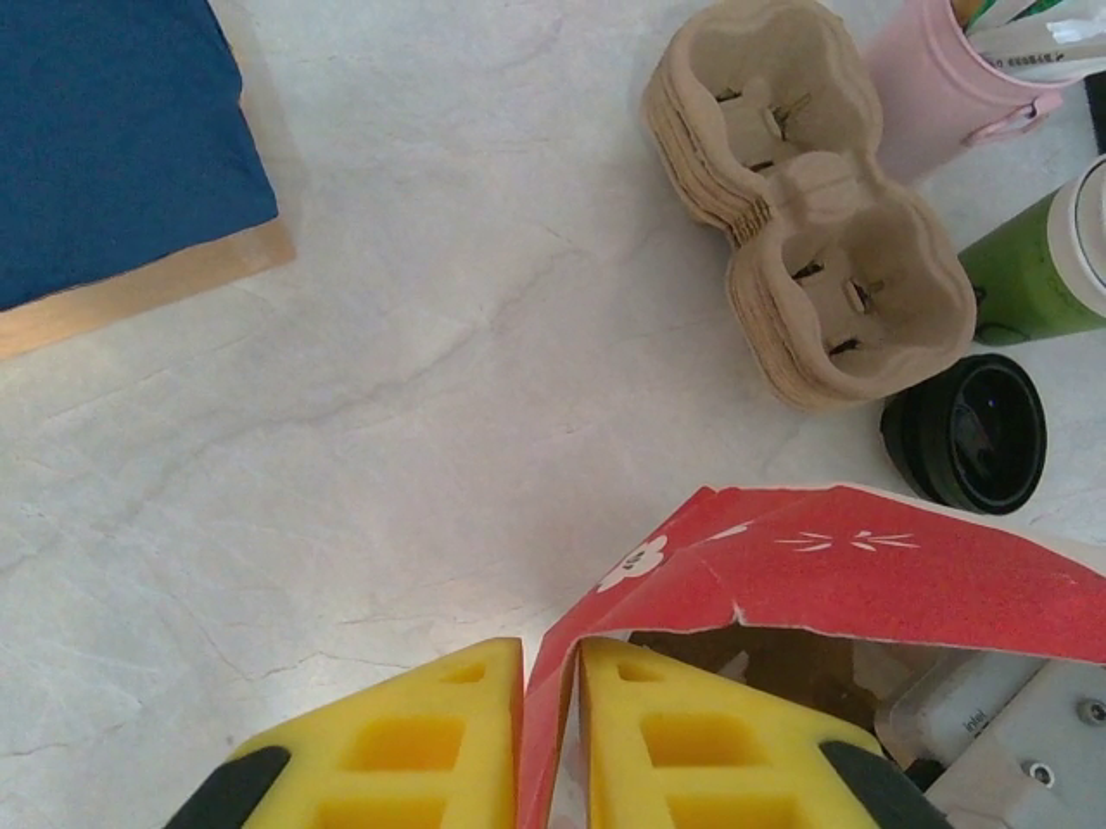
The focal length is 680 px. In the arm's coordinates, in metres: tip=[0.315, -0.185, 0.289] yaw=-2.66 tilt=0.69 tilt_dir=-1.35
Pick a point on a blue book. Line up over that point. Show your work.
Blue book: pixel (104, 156)
Where the gripper would land: (437, 589)
Offset right in the picture: about -0.164 m
Offset up in the picture: about 0.201 m
Picture right, in the arm's axes = (cos(yaw), sin(yaw)) = (cos(-2.66), sin(-2.66)) = (-0.886, -0.463)
Picture up, in the arm's axes = (-sin(yaw), cos(yaw)) = (0.463, -0.886)
Move = offset right * picture right + offset up * picture up = -0.164 * (-0.886, -0.463) + 0.201 * (0.463, -0.886) = (0.238, -0.102) m
Goal = tip + move = (0.315, -0.185) + (0.238, -0.102) = (0.553, -0.287) m
Length of the move = sqrt(0.238^2 + (-0.102)^2) = 0.259 m
Lined up before moving (within 0.02 m)? 0.259 >= 0.02, so no
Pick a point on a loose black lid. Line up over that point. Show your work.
Loose black lid: pixel (968, 432)
Where the gripper would land: (437, 589)
Offset right in the picture: about 0.300 m
Offset up in the picture: about 0.085 m
Picture right, in the arm's axes = (cos(yaw), sin(yaw)) = (cos(-2.66), sin(-2.66)) = (-0.886, -0.463)
Picture up, in the arm's axes = (-sin(yaw), cos(yaw)) = (0.463, -0.886)
Move = offset right * picture right + offset up * picture up = 0.300 * (-0.886, -0.463) + 0.085 * (0.463, -0.886) = (-0.226, -0.214) m
Goal = tip + move = (0.315, -0.185) + (-0.226, -0.214) = (0.089, -0.399) m
Length of the move = sqrt((-0.226)^2 + (-0.214)^2) = 0.311 m
Lined up before moving (within 0.02 m)? 0.311 >= 0.02, so no
